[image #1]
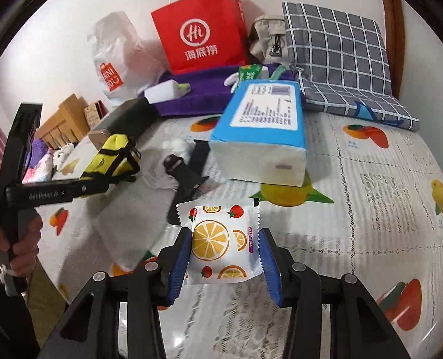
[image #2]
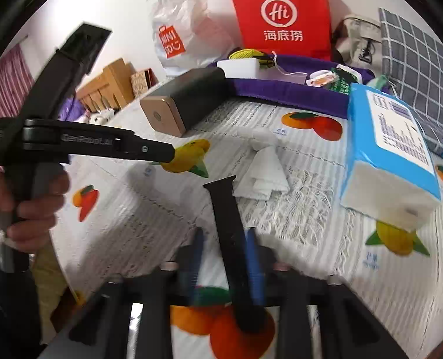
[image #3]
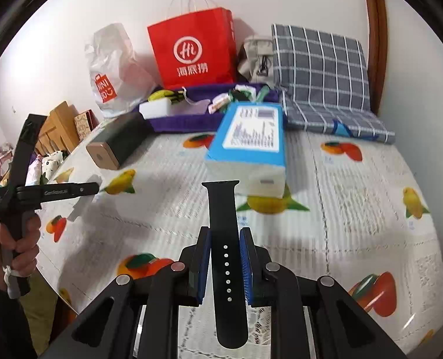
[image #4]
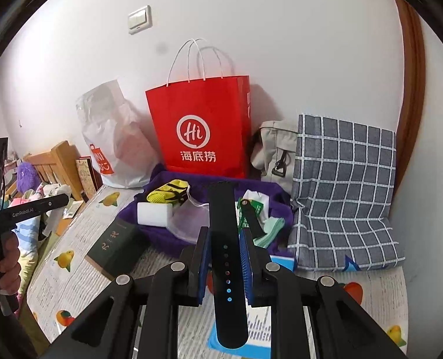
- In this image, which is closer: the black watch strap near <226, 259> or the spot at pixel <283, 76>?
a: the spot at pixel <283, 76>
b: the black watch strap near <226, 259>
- b
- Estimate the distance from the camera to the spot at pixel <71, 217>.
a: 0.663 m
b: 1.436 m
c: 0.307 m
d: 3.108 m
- a
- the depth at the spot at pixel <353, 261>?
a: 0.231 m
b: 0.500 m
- a
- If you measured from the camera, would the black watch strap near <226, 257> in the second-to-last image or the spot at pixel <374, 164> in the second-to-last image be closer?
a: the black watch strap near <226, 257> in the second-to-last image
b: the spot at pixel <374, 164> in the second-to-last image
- a
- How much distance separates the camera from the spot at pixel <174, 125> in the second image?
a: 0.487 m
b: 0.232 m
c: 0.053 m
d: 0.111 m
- b
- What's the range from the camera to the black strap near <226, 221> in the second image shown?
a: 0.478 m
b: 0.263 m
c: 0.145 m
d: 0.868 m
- c
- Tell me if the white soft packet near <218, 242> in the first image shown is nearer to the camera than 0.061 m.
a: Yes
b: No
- b
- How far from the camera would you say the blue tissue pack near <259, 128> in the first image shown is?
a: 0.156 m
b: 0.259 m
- a
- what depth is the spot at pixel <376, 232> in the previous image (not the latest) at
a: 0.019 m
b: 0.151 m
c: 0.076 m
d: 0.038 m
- b
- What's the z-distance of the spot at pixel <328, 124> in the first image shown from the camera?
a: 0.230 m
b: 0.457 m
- a
